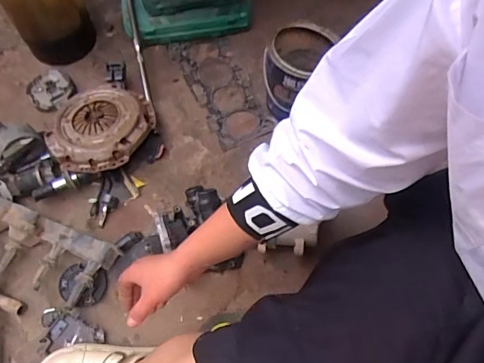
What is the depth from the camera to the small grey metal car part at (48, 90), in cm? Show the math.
Edges: (31, 103), (72, 78)
Physical size across the line of sight ≈ 10.9 cm
Size in the image = √((72 - 31)² + (103 - 78)²) = 48 px
Focal length ≈ 420 px
Distance = focal length · physical size / size in the image = 420 · 10.9 / 48 = 95.4 cm
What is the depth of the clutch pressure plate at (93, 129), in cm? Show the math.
Edges: (51, 129), (154, 129)
Physical size across the line of sight ≈ 21.0 cm
Size in the image = 154 - 51 = 103 px
Distance = focal length · physical size / size in the image = 420 · 21.0 / 103 = 85.6 cm
